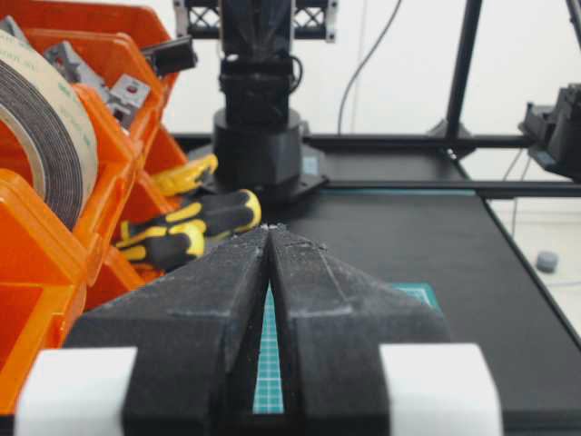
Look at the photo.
Question: Can you tell how much farther the camera is from point [127, 177] than from point [56, 171] (cm)? Tell me briefly.
Answer: Something like 5.3 centimeters.

Question: distance point [143, 99] and point [369, 263]
(Unit: cm) Tell me briefly.
Answer: Around 37.6 centimeters, point to point.

Question: Is point [369, 263] or point [522, 232] the nearer one? Tell me briefly.
Answer: Point [369, 263], it seems.

Question: How far does the camera sit from point [253, 203] (cm)? Answer in a sentence.
Answer: Point [253, 203] sits about 40.8 centimeters away.

Question: Next: point [143, 99] or point [465, 210], which is closer to the camera? Answer in a sentence.
Answer: Point [143, 99] is closer to the camera.

